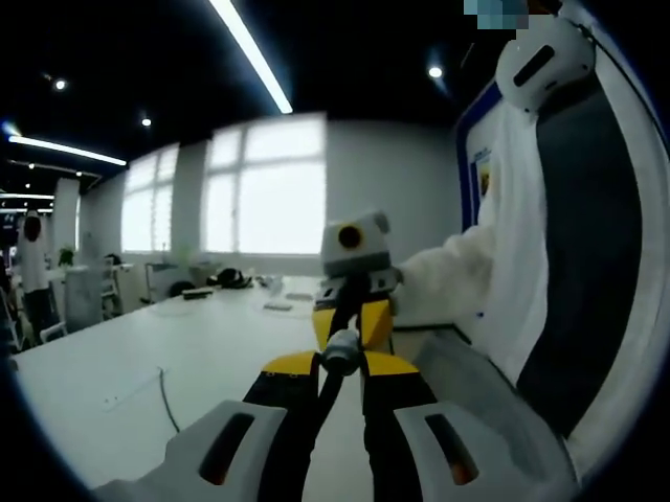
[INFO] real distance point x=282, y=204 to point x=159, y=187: 217 cm
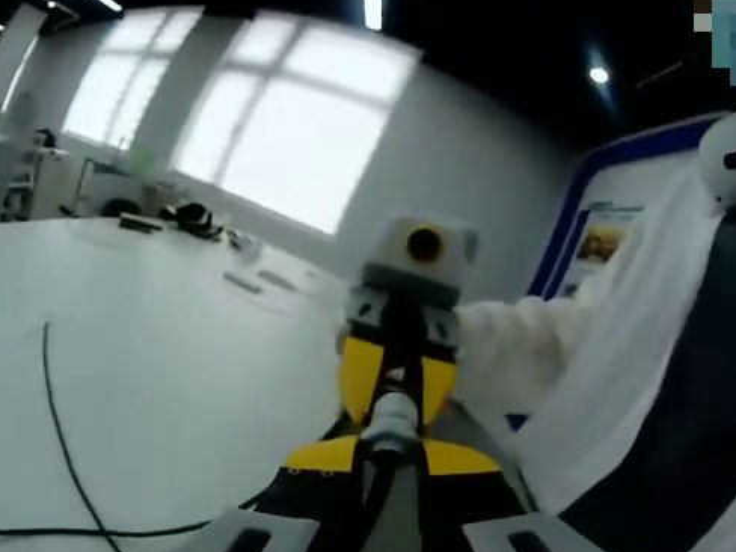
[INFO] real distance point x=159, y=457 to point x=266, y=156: 242 cm
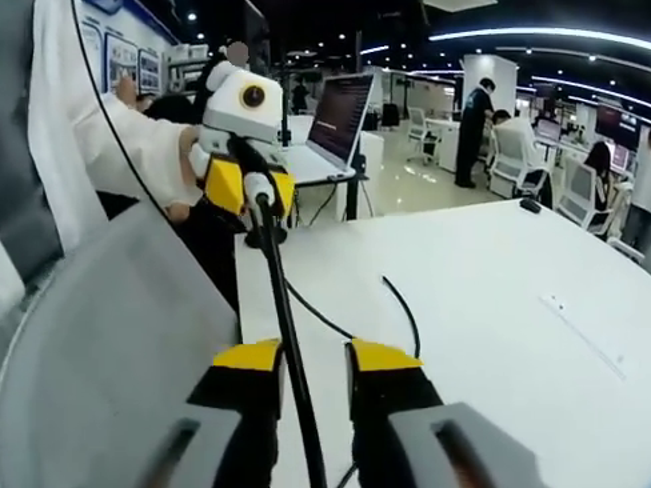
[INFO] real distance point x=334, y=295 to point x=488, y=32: 544 cm
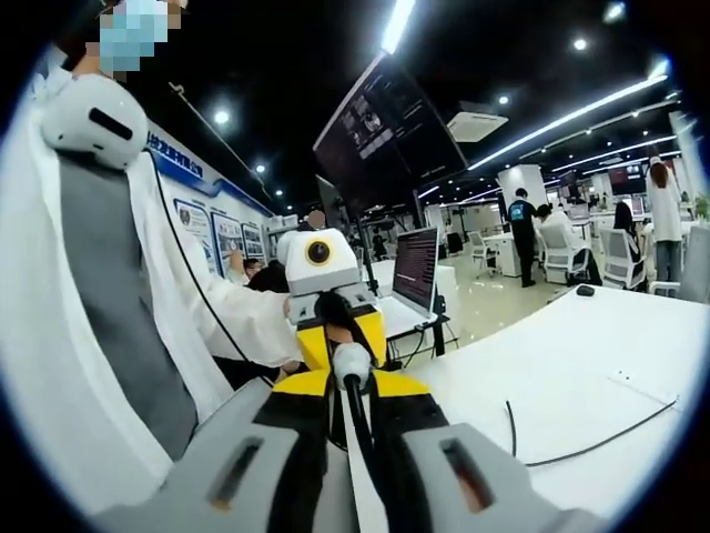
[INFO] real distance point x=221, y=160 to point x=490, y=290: 451 cm
